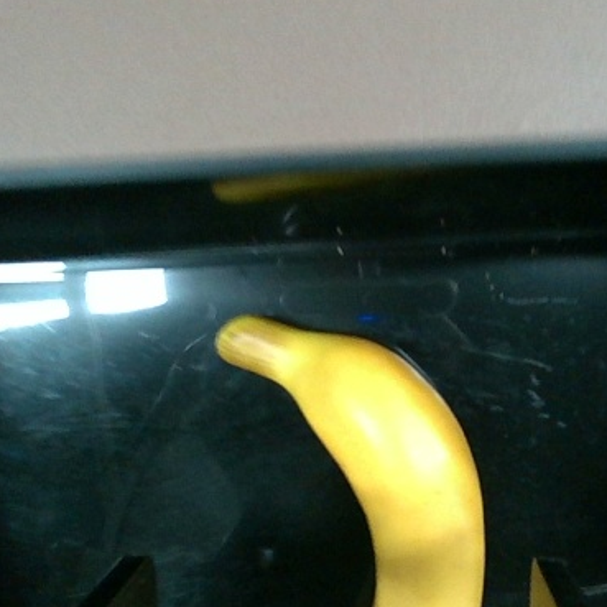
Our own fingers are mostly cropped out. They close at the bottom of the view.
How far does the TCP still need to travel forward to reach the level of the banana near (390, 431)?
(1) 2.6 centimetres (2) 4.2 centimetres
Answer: 1
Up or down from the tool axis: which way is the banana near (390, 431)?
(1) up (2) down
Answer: 1
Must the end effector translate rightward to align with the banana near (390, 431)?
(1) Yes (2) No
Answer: 1
